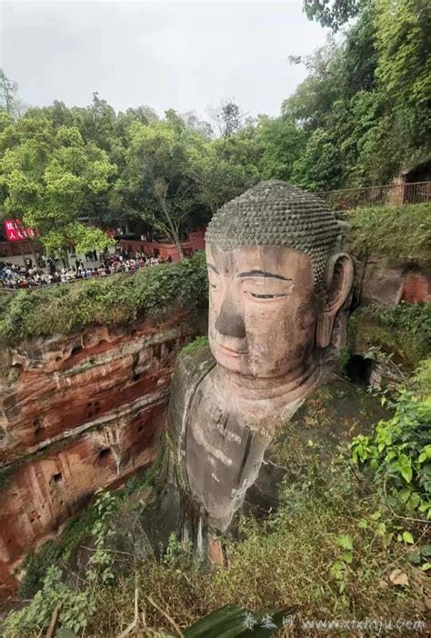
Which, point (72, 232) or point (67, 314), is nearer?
point (67, 314)

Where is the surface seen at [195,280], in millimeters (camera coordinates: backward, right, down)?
(-9039, -526, -1040)

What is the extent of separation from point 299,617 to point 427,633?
24.1 inches

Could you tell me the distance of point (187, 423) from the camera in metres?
5.21

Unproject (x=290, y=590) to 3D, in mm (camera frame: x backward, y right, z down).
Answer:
(-1964, 438, 1586)

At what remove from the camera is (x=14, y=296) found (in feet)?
24.8

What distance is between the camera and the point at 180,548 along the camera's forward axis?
3.47 meters

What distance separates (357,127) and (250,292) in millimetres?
10567

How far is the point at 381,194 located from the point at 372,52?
740 centimetres

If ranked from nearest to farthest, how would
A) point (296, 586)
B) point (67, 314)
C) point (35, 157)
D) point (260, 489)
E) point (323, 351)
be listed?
point (296, 586)
point (260, 489)
point (323, 351)
point (67, 314)
point (35, 157)

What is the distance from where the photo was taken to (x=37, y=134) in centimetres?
981

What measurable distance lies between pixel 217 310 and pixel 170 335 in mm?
4851

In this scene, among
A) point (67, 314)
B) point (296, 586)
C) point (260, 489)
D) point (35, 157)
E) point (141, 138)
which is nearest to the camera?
point (296, 586)

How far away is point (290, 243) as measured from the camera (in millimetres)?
3969

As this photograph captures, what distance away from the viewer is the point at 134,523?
5387 millimetres

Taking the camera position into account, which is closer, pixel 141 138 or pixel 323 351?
pixel 323 351

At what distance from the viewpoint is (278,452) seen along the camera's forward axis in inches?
154

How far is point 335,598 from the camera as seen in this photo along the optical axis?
1786mm

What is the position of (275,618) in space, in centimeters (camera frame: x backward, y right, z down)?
(-162, 29, 145)

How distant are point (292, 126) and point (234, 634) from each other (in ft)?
54.9

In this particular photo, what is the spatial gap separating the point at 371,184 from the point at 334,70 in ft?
21.4

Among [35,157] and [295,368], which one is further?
[35,157]

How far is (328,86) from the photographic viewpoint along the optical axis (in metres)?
13.6
